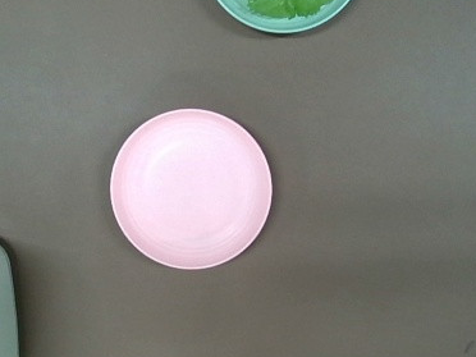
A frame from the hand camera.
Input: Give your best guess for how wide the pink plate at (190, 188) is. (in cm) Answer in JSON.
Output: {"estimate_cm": 20.3}
